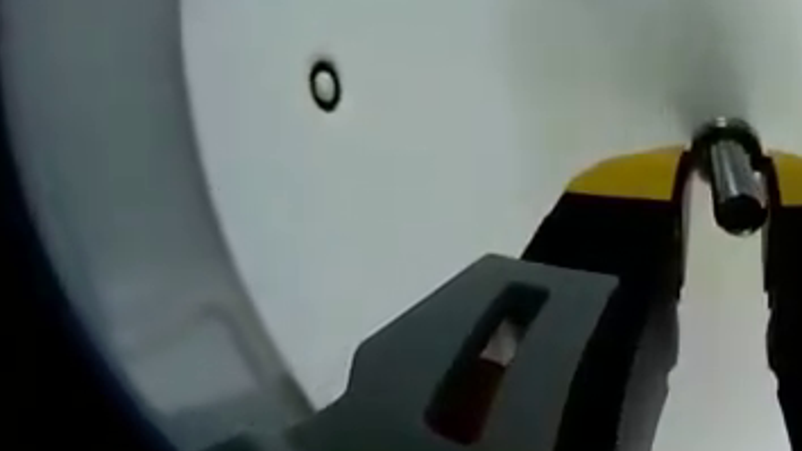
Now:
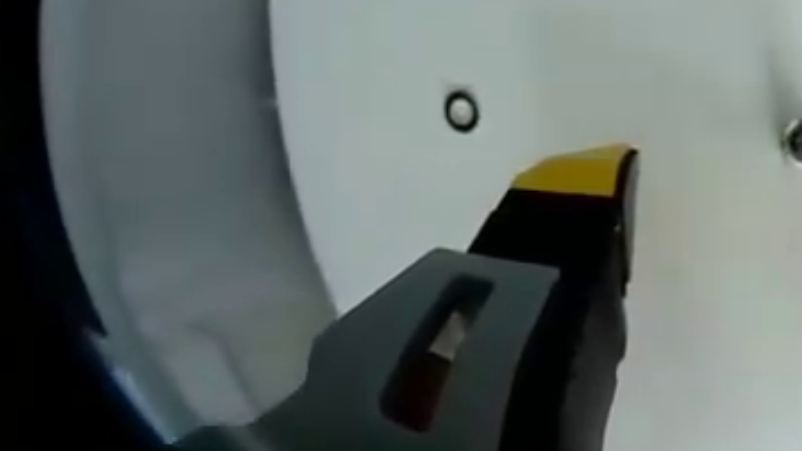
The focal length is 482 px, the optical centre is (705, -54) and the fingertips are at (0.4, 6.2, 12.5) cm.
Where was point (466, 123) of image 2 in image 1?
[330, 100]
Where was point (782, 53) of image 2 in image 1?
out of view
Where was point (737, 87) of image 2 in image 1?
[650, 45]
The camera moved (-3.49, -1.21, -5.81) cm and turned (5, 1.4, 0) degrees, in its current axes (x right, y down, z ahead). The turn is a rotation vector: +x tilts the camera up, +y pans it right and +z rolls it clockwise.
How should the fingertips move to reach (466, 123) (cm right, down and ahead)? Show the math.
Same point in image 1: (330, 100)
Lens distortion: too large to triangulate
Estimated depth ≈ 18.2 cm
Right of the camera ≈ -10.5 cm
Down from the camera ≈ 7.8 cm
From the fingertips = (right, down, depth) - fingertips = (-10.5, 7.8, 18.2) - (0.4, 6.2, 12.5) = (-10.9, 1.6, 5.7) cm
Would closing now pinch that exact spot? no
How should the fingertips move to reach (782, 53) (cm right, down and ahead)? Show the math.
Same point in image 1: out of view, so can't triangulate
Estimated depth ≈ 19.8 cm
Right of the camera = (x - centre x) * depth / focal length = (782 - 705) * 19.8 / 482 = 3.2 cm
Down from the camera = (y - centre y) * depth / focal length = (53 - (-54)) * 19.8 / 482 = 4.4 cm
From the fingertips = (right, down, depth) - fingertips = (3.2, 4.4, 19.8) - (0.4, 6.2, 12.5) = (2.8, -1.8, 7.3) cm
Would closing now pinch that exact spot? no
